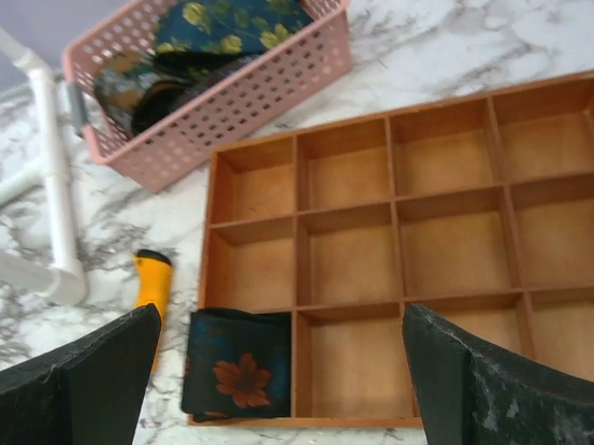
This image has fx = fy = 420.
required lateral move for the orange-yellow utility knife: left
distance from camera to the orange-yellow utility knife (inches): 16.8
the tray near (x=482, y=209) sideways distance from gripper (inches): right 6.5
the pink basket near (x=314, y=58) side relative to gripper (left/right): right
